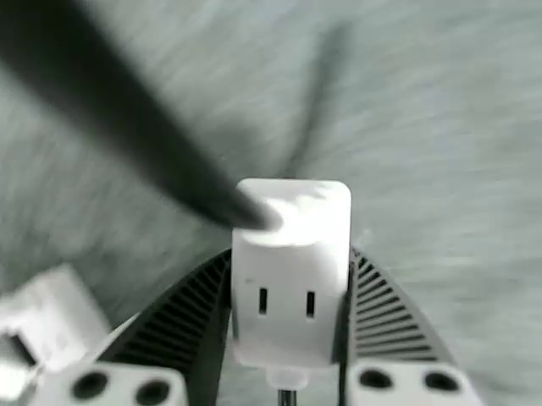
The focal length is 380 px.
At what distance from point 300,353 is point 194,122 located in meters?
0.103

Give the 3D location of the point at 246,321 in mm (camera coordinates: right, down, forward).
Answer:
(-7, 34, 108)

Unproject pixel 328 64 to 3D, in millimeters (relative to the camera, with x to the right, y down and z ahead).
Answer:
(22, -53, 146)

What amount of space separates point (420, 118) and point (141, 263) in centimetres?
13.5

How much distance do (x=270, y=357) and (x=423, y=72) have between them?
4.35 inches

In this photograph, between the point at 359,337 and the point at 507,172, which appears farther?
the point at 507,172

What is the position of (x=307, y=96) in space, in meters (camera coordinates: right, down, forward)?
(0.015, -0.042, 0.149)

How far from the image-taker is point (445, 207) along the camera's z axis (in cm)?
14.2

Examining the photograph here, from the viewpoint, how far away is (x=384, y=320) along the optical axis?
91mm

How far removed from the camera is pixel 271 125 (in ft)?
0.507

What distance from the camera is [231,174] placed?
161 millimetres

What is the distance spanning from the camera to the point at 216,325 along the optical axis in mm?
102

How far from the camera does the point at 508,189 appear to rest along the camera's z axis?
0.448 feet

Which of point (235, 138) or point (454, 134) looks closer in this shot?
point (454, 134)

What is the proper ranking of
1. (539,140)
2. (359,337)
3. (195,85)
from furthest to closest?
(195,85) > (539,140) > (359,337)

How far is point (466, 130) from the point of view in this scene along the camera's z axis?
0.138m

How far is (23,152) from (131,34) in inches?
3.13

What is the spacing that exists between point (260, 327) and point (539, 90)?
0.122 meters

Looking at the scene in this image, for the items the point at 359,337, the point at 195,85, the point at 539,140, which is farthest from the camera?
the point at 195,85

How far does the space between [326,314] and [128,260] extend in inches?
4.38

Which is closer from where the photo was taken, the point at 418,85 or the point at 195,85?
the point at 418,85

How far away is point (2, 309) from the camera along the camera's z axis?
6.66 inches

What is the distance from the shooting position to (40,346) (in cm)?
17.4
